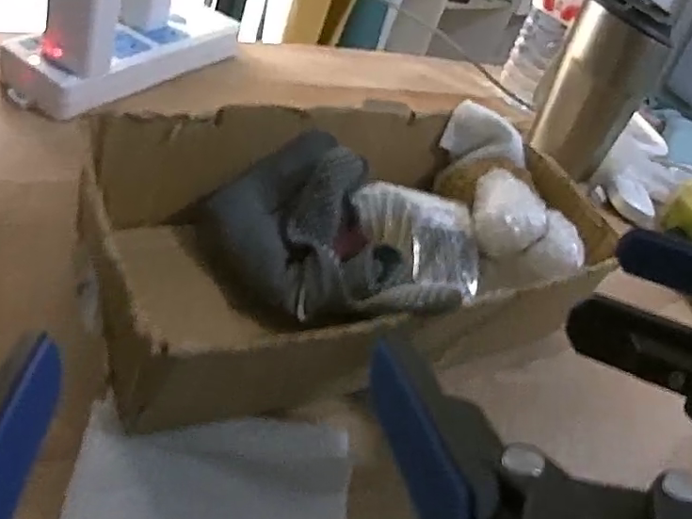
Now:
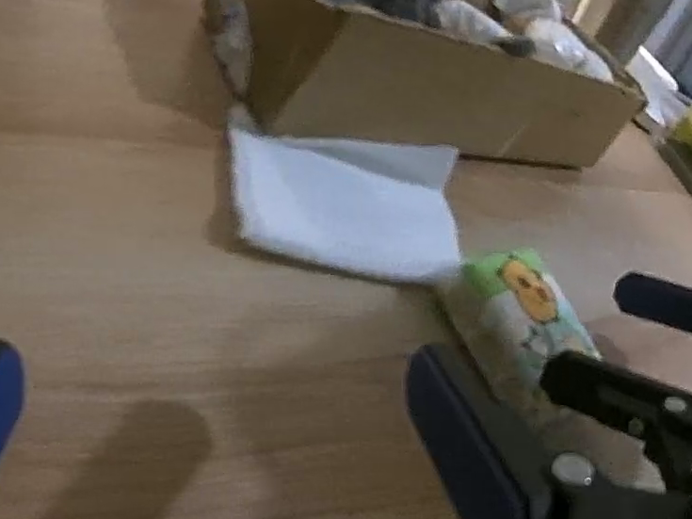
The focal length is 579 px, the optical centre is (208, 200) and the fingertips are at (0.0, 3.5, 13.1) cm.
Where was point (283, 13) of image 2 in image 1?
[118, 320]
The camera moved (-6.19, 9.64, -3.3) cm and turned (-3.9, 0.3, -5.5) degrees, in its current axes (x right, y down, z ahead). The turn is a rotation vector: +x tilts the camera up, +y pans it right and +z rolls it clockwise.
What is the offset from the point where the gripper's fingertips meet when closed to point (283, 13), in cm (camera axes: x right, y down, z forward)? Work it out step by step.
Match in image 1: (118, 320)
Lens distortion: small
With the camera's turn undone = (118, 320) rotated by (3.9, -0.3, 5.5) degrees = (107, 270)
Disparity in y = 270 - 13 = 257 px
Pixels from centre = 270 - 200 = 70 px
Depth = (focal length · move down - pixels from centre · move ahead) / disparity = (579 · 9.64 - 70 · (-3.3)) / 257 = (5581.56 - (-231)) / 257 = 5812.56 / 257 = 22.6 cm
Right of the camera ≈ 3.1 cm
Down from the camera ≈ -7.6 cm
From the fingertips = (right, down, depth) - fingertips = (3.1, -7.6, 22.6) - (0.0, 3.5, 13.1) = (3.1, -11.1, 9.5) cm
Is that point where the fingertips would close? no
